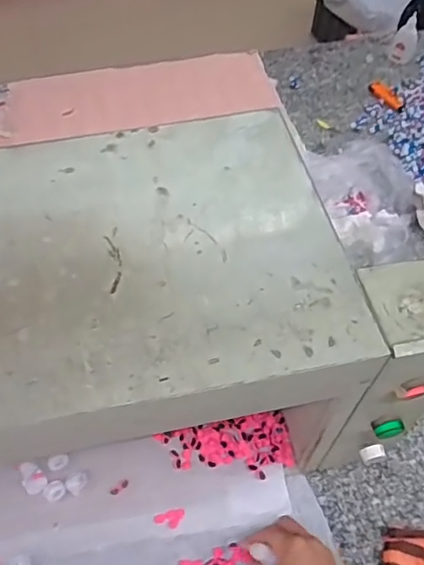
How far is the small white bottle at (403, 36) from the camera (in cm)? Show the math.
Edge pixels: (413, 14), (398, 64)
Real size ≈ 10.2 cm
Size in the image = √((413 − 398)² + (64 − 14)²) = 52 px
Focal length ≈ 530 px
Distance = focal length × real size ÷ size in the image = 530 × 10.2 ÷ 52 = 104.0 cm
